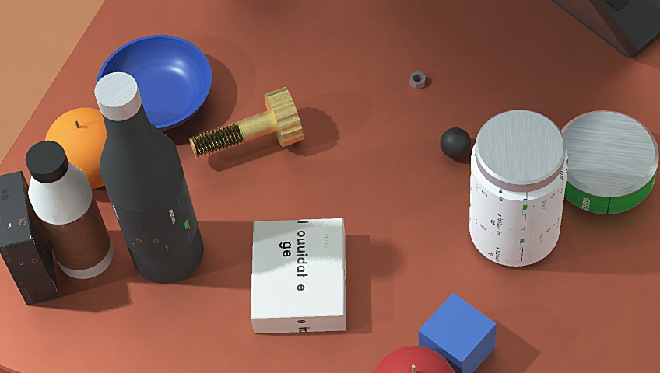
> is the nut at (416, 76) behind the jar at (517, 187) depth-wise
yes
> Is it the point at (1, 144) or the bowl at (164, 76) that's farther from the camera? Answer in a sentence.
The point at (1, 144) is farther.
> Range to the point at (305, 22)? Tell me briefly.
Depth: 1.36 metres.
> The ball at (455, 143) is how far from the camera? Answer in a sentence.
Its depth is about 1.25 metres.
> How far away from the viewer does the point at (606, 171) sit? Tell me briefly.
Somewhere near 1.22 metres.
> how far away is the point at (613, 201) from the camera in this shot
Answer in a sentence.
I'd say 1.21 metres.
